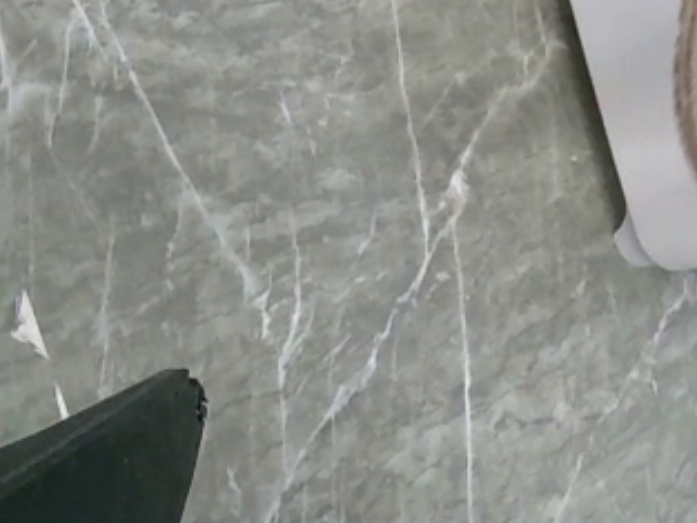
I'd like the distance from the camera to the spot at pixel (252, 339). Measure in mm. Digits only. 395
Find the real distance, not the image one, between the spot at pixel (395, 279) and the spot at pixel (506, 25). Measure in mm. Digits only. 193
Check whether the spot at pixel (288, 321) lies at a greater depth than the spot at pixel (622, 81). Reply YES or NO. NO
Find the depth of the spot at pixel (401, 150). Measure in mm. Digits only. 466
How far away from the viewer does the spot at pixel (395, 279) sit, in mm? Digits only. 444
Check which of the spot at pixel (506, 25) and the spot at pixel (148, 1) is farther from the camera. spot at pixel (506, 25)
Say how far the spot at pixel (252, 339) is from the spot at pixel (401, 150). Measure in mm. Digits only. 137
